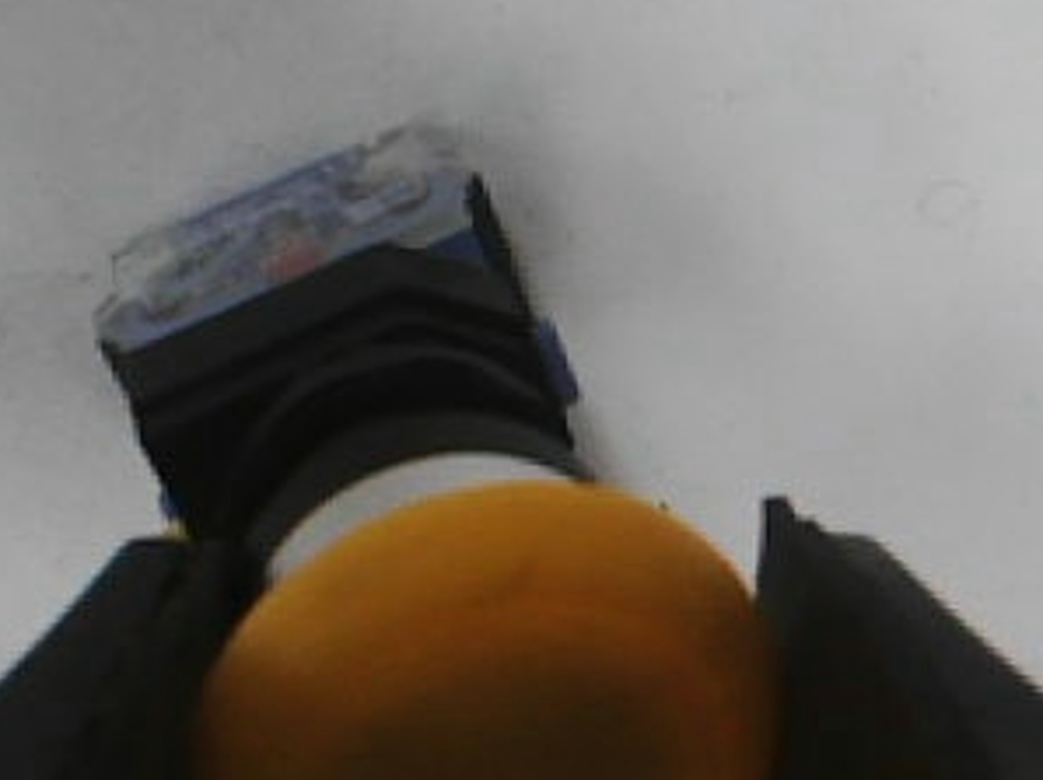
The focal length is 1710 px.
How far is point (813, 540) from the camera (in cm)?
11.9
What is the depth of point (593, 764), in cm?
10.7
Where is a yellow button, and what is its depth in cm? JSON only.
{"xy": [488, 732], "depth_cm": 10.5}
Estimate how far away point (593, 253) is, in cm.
18.0
